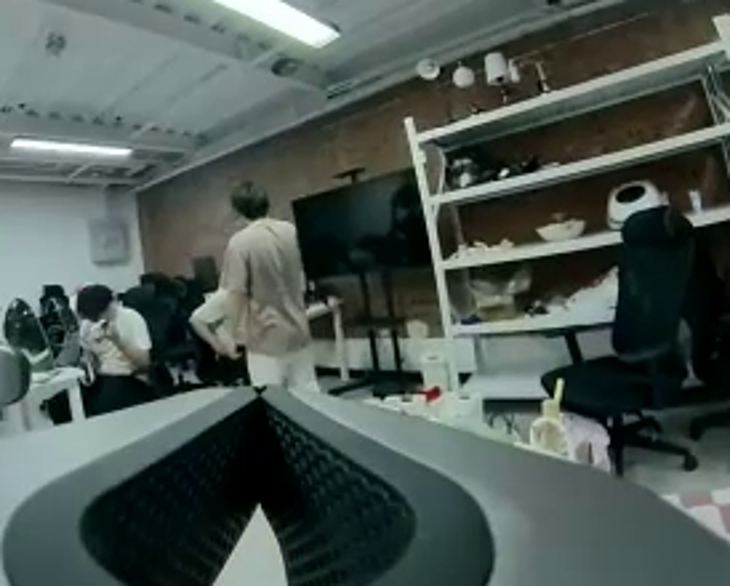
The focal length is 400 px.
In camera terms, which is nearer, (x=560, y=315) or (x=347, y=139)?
(x=560, y=315)

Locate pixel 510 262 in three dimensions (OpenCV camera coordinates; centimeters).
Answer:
(94.2, -17.6, 264.3)

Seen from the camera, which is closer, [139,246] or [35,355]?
[35,355]

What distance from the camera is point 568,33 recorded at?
8.149 feet

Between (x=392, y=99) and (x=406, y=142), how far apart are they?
0.403 metres

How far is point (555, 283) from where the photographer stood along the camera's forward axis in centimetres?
272.6

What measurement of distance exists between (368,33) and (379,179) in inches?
47.50

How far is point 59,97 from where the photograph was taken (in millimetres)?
2519

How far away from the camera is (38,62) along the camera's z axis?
6.391 ft

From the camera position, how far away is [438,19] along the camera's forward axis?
2.784 m

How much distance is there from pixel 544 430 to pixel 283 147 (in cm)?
381.0

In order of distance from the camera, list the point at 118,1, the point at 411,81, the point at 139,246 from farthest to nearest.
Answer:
the point at 139,246
the point at 411,81
the point at 118,1

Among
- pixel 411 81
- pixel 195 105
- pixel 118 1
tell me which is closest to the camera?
pixel 118 1

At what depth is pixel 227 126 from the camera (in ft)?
13.415

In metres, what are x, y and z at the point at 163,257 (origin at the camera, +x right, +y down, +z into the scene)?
(-2.696, -0.411, 4.986)

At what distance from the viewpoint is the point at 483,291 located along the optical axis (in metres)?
2.536

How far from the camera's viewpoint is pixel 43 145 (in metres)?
2.629

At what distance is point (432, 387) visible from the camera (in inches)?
106.79

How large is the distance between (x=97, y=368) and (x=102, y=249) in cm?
352.3

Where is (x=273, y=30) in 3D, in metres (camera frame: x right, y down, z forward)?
(-0.604, -1.892, 2.452)

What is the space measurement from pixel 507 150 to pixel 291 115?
6.664ft

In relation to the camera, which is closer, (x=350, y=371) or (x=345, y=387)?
(x=345, y=387)

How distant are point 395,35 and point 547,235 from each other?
199.6cm
